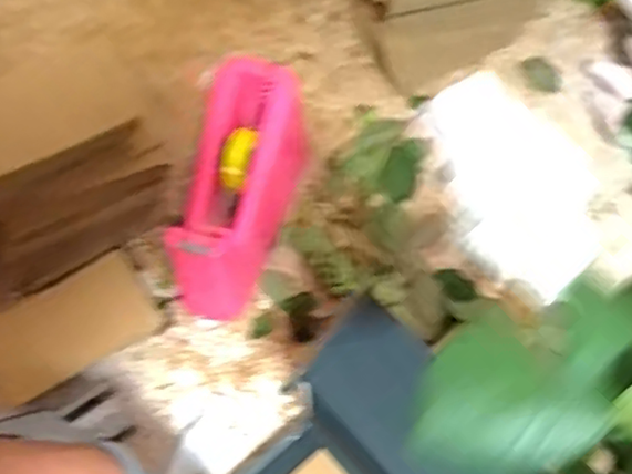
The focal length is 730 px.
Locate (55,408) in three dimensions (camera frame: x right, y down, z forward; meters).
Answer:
(-0.219, 0.146, 0.602)

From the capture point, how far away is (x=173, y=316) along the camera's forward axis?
0.66 meters

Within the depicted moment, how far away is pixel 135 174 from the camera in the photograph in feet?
2.04

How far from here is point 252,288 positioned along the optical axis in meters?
0.68

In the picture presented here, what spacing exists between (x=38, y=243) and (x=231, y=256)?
0.16 meters

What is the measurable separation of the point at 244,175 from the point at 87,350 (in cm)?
21.8

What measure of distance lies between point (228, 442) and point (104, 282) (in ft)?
0.59

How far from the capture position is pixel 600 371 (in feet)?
0.72

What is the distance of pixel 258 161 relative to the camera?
65.4cm

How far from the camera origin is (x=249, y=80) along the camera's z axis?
2.130ft

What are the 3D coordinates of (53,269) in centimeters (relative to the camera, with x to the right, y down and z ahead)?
(-23.6, 3.4, 66.4)

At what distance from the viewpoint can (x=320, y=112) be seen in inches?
29.77

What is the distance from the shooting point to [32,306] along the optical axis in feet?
2.12

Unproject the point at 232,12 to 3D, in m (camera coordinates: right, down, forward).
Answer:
(-0.085, -0.220, 0.801)

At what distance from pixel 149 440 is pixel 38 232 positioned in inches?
7.69

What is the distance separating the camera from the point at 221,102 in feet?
2.15
